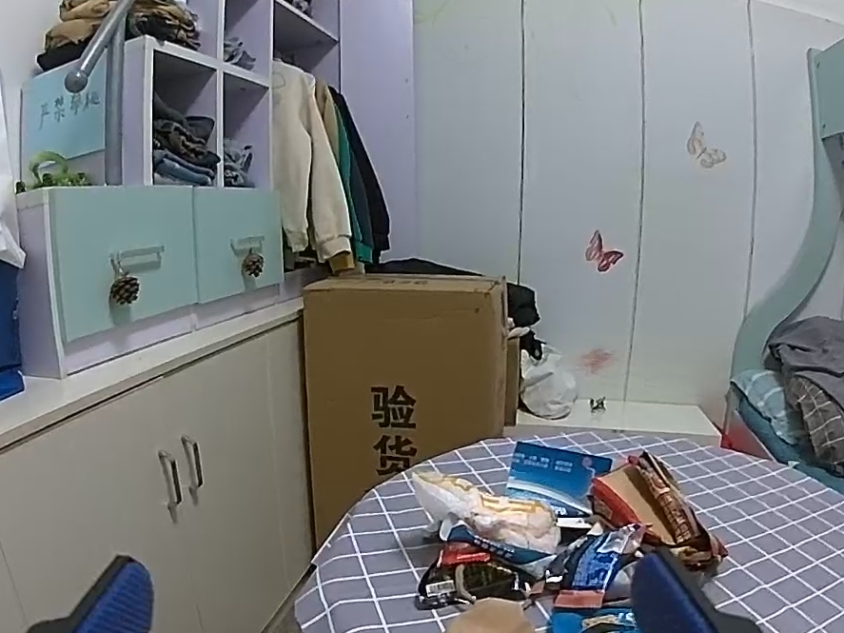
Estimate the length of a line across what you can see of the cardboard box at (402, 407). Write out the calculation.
Actual span: about 46.4 cm
Opposite edges: (307, 411), (505, 404)
Span in pixels = sqrt((505 - 307)^2 + (411 - 404)^2) = 198 px
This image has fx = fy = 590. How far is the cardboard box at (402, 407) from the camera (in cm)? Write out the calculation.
Distance = focal length * actual span / span in pixels = 590 * 46.4 / 198 = 138.3 cm
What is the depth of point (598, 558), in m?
0.390
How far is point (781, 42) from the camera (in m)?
1.377
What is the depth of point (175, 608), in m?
0.941
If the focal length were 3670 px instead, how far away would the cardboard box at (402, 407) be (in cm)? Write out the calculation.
Distance = focal length * actual span / span in pixels = 3670 * 46.4 / 198 = 860.0 cm
